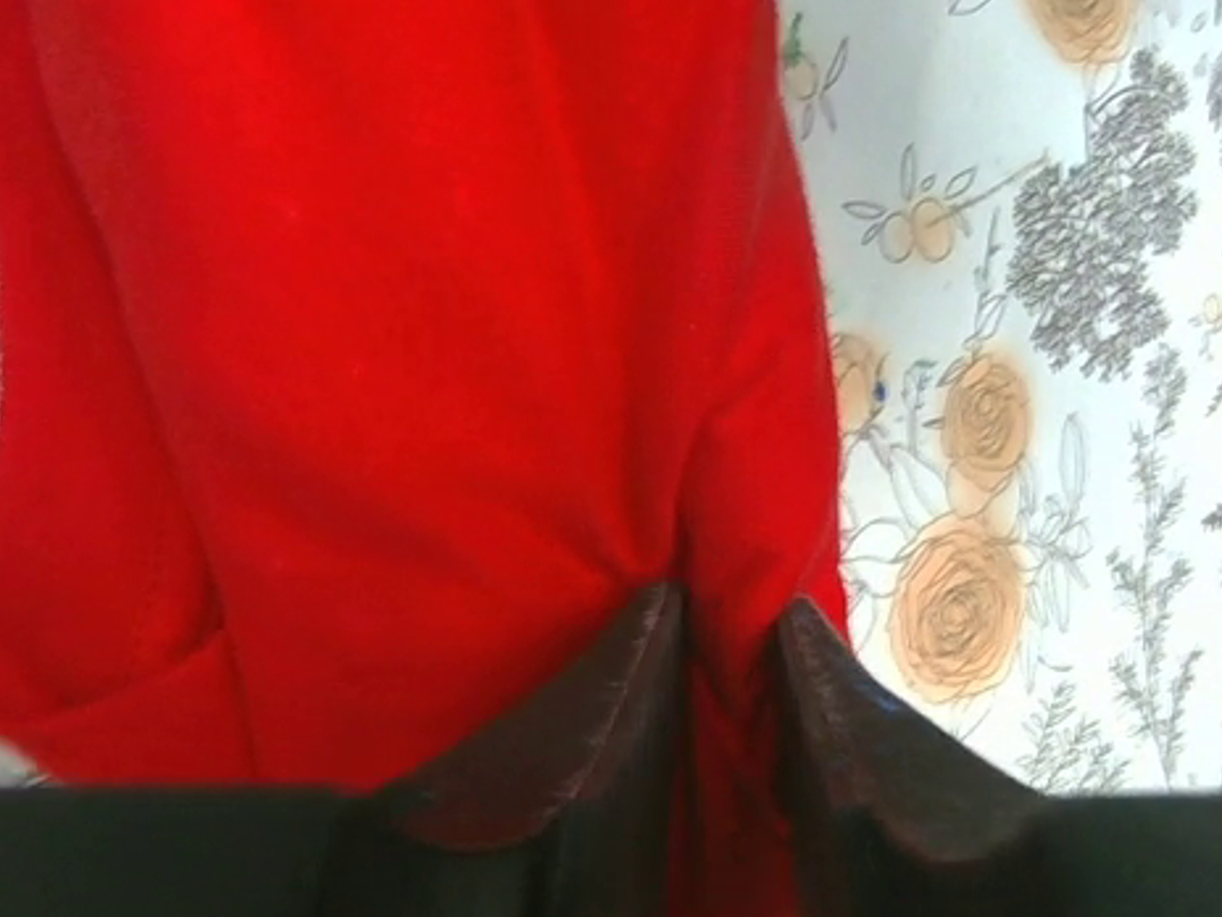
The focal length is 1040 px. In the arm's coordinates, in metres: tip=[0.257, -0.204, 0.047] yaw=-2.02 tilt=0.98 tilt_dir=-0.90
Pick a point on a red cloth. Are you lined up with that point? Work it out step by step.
Red cloth: pixel (388, 299)
Spot straight below the gripper: (622, 592)
Gap right in the picture ≈ -0.048 m
Gap up in the picture ≈ 0.041 m
Picture right, in the arm's axes = (cos(yaw), sin(yaw)) = (cos(-2.02), sin(-2.02)) = (-0.434, -0.901)
Picture up, in the arm's axes = (-sin(yaw), cos(yaw)) = (0.901, -0.434)
Move = gap right × picture right + gap up × picture up = -0.048 × (-0.434, -0.901) + 0.041 × (0.901, -0.434) = (0.058, 0.025) m
New position = tip + move = (0.257, -0.204) + (0.058, 0.025) = (0.315, -0.179) m
Length of the move = √(0.058² + 0.025²) = 0.063 m
Lined up (within 0.02 m)? 0.063 ≥ 0.02, so no
